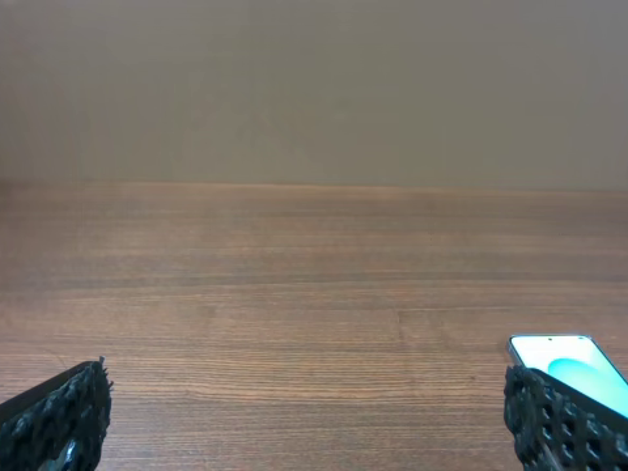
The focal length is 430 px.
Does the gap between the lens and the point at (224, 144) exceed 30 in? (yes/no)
No.
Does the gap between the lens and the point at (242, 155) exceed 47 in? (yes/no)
No.
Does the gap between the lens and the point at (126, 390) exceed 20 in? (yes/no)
No.
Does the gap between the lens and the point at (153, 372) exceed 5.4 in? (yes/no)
Yes.
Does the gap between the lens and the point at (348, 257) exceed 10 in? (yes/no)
Yes.
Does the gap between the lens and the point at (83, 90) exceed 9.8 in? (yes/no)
Yes.
